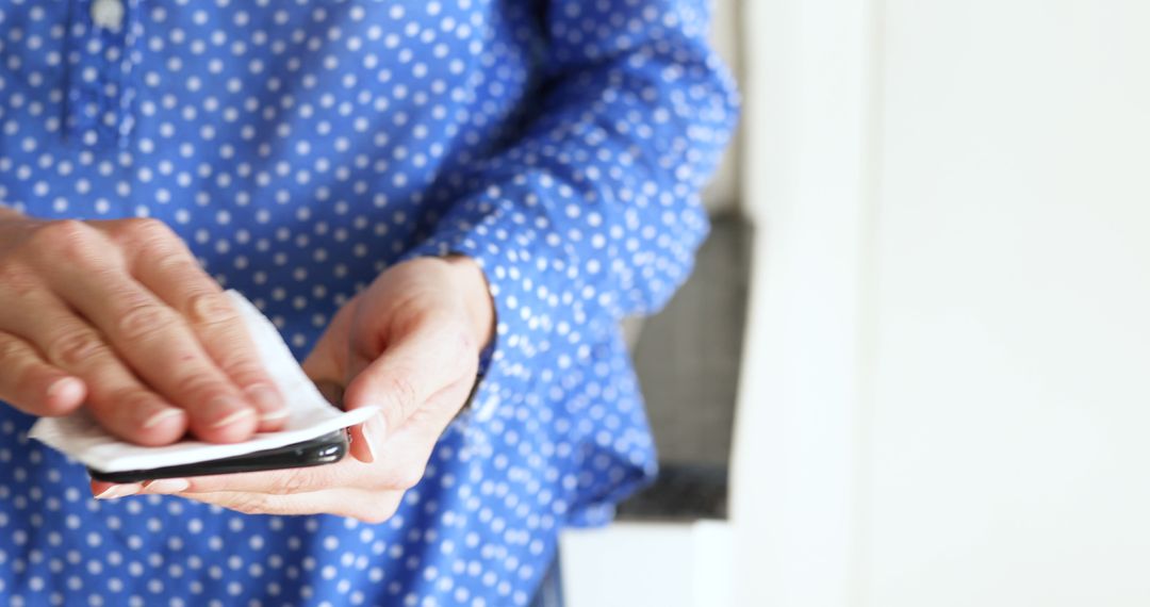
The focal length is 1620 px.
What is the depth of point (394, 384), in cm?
80.6
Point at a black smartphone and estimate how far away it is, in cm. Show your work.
Location: (246, 462)
Edges: (92, 478), (345, 448)
Size in pixels = sqrt((345 - 92)^2 + (478 - 448)^2) = 255 px
True size ≈ 11.4 cm
Depth = focal length * true size / size in pixels = 1620 * 11.4 / 255 = 72.4 cm
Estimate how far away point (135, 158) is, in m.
1.041
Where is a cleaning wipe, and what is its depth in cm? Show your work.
Location: (180, 453)
Edges: (31, 436), (376, 408)
Size in pixels = sqrt((376 - 31)^2 + (436 - 408)^2) = 346 px
True size ≈ 15.8 cm
Depth = focal length * true size / size in pixels = 1620 * 15.8 / 346 = 74.0 cm
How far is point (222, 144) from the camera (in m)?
1.052
